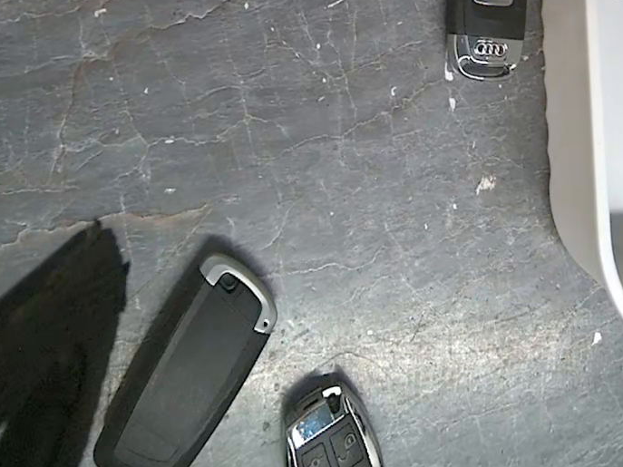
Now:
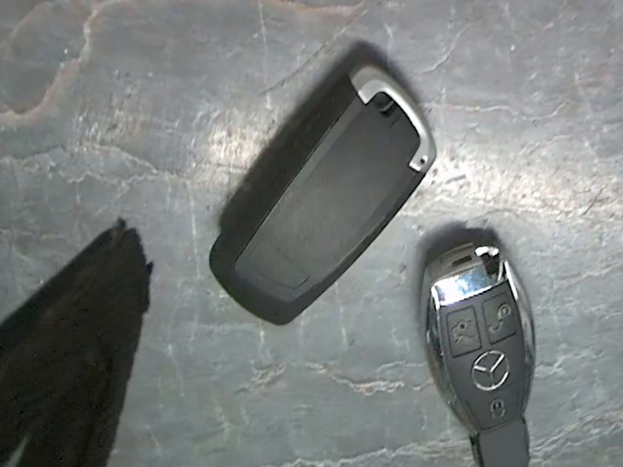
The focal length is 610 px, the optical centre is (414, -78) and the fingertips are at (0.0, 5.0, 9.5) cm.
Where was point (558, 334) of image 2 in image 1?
[408, 455]
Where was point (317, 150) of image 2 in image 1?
[175, 334]
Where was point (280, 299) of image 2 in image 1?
out of view
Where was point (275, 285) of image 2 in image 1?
[149, 461]
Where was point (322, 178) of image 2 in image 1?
[181, 359]
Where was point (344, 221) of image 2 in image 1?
[203, 391]
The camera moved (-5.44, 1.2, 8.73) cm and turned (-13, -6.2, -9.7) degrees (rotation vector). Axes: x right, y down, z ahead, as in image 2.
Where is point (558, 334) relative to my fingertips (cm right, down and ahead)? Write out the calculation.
Same point in image 1: (408, 455)
Lens distortion: small
Corrected for the turn = (408, 455) rotated by (13, 6.2, 9.7) degrees = (404, 246)
Disparity in x = 404 − 558 = -154 px
Pixels from centre = 404 − 414 = -10 px
Depth = (focal length × move right − pixels from centre × move ahead) ÷ disparity = (610 × (-5.44) − (-10) × 8.73) ÷ (-154) = (-3318.4 − (-87.3)) ÷ (-154) = -3231.1 ÷ (-154) = 21.0 cm
Right of the camera ≈ 5.0 cm
Down from the camera ≈ 13.3 cm
Offset = (right, down, depth) − fingertips = (5.0, 13.3, 21.0) − (0.0, 5.0, 9.5) = (5.0, 8.3, 11.5) cm
Between the fingers? no
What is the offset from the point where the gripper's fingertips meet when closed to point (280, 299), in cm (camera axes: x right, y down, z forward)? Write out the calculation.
Same point in image 1: out of view, so can't triangulate
Depth ≈ 18.6 cm
Right of the camera ≈ -4.1 cm
Down from the camera ≈ 10.8 cm
Offset = (right, down, depth) − fingertips = (-4.1, 10.8, 18.6) − (0.0, 5.0, 9.5) = (-4.1, 5.8, 9.1) cm
Between the fingers? no
